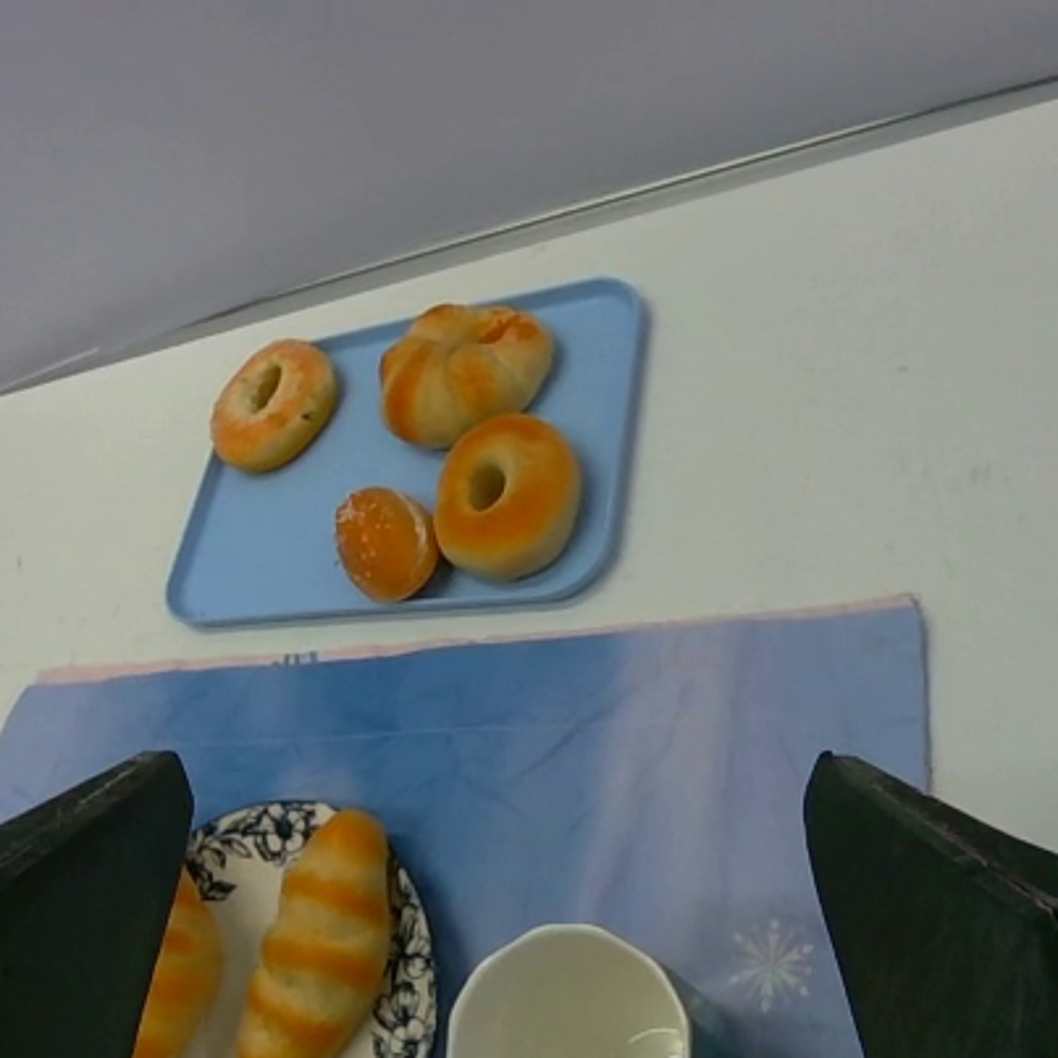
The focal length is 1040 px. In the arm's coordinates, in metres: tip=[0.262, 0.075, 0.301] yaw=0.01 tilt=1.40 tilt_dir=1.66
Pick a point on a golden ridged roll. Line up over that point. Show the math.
Golden ridged roll: at (321, 970)
Where the gripper would land: (844, 1045)
Gap right in the image: about -0.206 m
Gap up in the image: about 0.038 m
Image right, in the arm's axes = (cos(yaw), sin(yaw)) = (cos(0.01), sin(0.01)) = (1.000, 0.010)
Image up, in the arm's axes = (-sin(yaw), cos(yaw)) = (-0.010, 1.000)
Move = gap right * image right + gap up * image up = -0.206 * (1.000, 0.010) + 0.038 * (-0.010, 1.000) = (-0.206, 0.036) m
Target = tip + move = (0.262, 0.075) + (-0.206, 0.036) = (0.056, 0.111) m
Length of the move = sqrt((-0.206)^2 + 0.036^2) = 0.209 m
Lined up before moving (within 0.02 m)? 0.209 >= 0.02, so no
